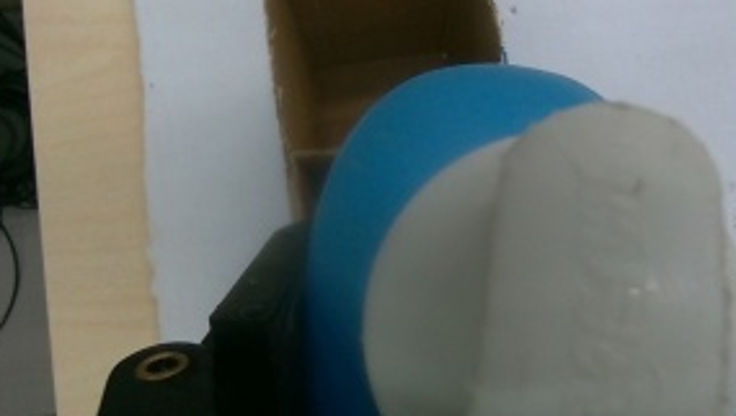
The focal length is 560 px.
Question: Work out how far the spot at pixel (329,363) is from the camera's viewpoint. (in centimetres) Round it.
Answer: 8cm.

Question: Could you estimate how much farther the spot at pixel (89,399) is from the camera than the spot at pixel (406,368)? (in centimetres) Round it.
Answer: 36cm.

Question: What depth would a depth sensor at the camera report for the spot at pixel (486,60)? (in centimetres) Round it.
Answer: 26cm.

Question: How far away from the viewer does the spot at pixel (298,239) sit? (in centimetres) Round it.
Answer: 10cm.

Question: What's the z-distance of the spot at pixel (194,184) from the camera? (in centimetres) Round it.
Answer: 42cm.

Question: Estimate depth: the spot at pixel (37,319). (in centimetres) Round it.
Answer: 112cm.

